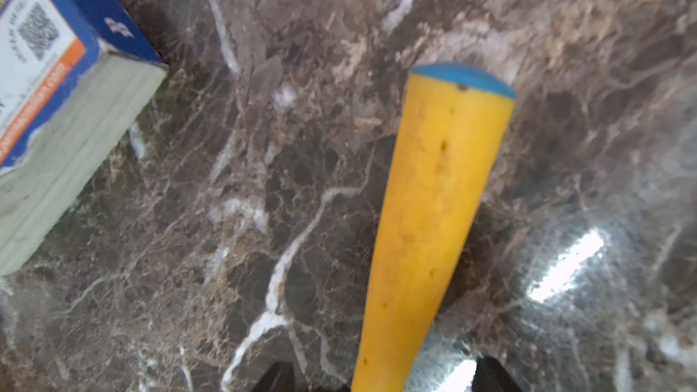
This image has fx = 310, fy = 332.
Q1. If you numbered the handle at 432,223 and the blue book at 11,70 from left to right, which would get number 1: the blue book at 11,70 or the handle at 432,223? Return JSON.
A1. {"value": "the blue book"}

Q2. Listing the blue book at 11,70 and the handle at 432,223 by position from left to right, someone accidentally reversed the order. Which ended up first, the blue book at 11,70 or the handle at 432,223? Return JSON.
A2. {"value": "the handle"}

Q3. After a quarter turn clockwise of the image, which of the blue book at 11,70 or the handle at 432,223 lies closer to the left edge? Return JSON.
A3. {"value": "the handle"}

